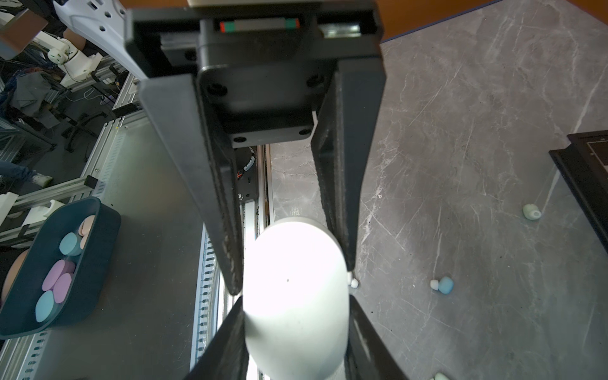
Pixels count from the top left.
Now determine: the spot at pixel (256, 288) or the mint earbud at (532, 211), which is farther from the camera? The mint earbud at (532, 211).
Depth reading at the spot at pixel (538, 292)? 26 centimetres.
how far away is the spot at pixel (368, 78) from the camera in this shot 8 centimetres.
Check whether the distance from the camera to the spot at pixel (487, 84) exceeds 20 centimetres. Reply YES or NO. YES.
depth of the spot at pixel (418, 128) 42 centimetres.
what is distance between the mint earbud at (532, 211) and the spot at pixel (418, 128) 20 centimetres.
